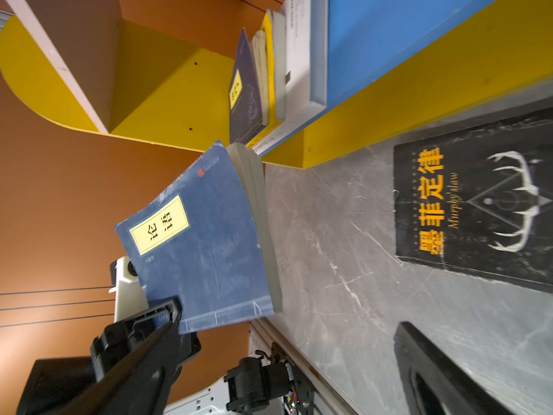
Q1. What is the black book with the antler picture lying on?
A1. The grey marbled tabletop

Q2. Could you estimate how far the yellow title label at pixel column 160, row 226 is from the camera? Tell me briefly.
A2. Roughly 9.7 inches from the viewpoint.

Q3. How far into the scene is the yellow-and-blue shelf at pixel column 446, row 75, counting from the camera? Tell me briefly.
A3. Around 10.6 inches.

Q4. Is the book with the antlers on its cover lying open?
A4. No, it is closed.

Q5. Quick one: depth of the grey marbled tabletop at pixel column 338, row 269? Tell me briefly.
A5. It's 17.4 inches away.

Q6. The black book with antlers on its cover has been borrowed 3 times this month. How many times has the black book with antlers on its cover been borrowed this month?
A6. It has been borrowed 3 times this month.

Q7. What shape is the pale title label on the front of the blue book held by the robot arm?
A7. Rectangular

